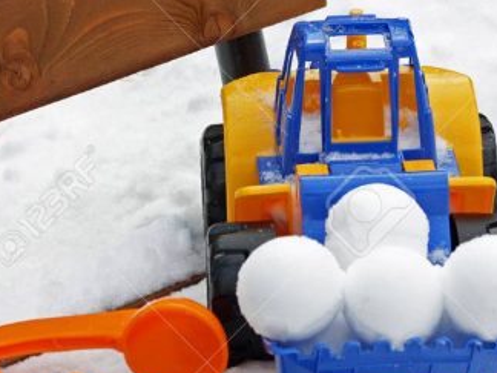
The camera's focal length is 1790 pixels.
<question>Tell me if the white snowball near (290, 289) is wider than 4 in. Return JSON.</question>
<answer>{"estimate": false}</answer>
